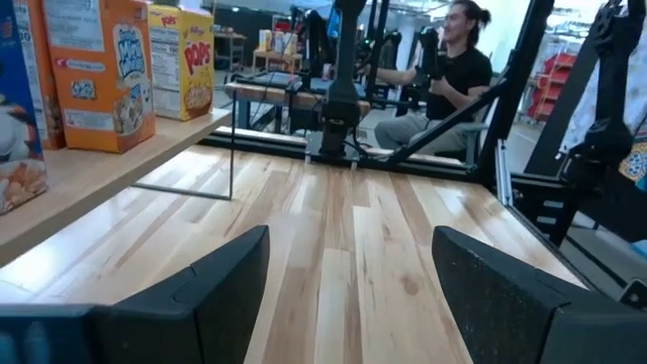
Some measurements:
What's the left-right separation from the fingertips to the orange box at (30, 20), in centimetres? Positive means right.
-21.5
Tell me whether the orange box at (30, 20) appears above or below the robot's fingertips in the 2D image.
above
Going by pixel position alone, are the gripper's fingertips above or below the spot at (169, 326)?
above
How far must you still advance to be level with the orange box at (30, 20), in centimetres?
15.3
